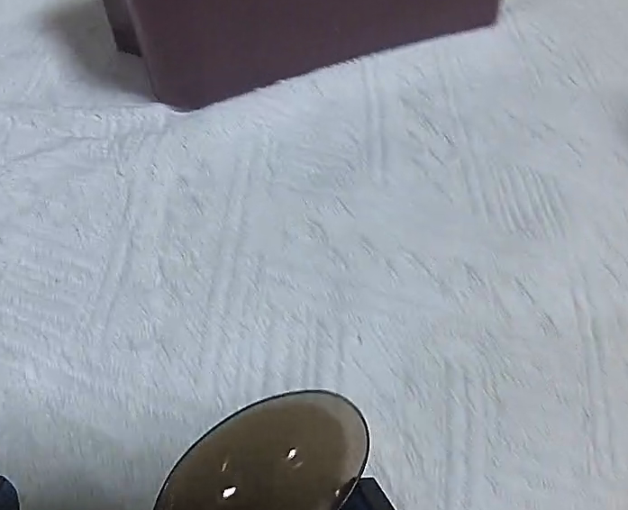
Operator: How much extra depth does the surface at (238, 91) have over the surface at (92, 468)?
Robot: 84 millimetres
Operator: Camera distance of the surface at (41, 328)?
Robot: 137 millimetres
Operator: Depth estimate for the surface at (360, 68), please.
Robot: 215 millimetres
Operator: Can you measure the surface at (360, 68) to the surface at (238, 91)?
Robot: 52 millimetres
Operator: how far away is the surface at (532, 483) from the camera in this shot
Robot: 120 millimetres
